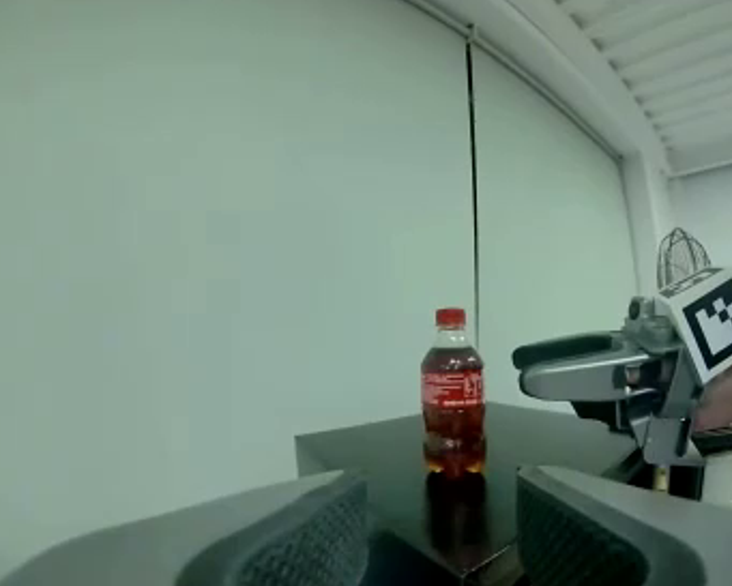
At what distance from the camera does the surface at (x=329, y=404) appear (cm)? Answer: 82.4
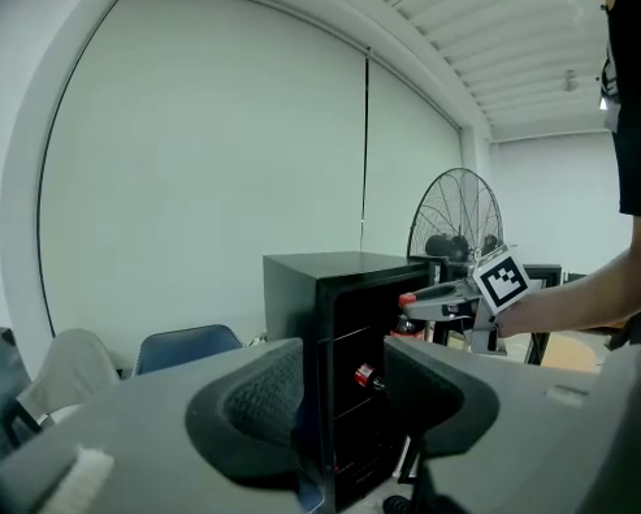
At what distance from the camera does the surface at (x=371, y=228) appear (cm)? Answer: 128.7
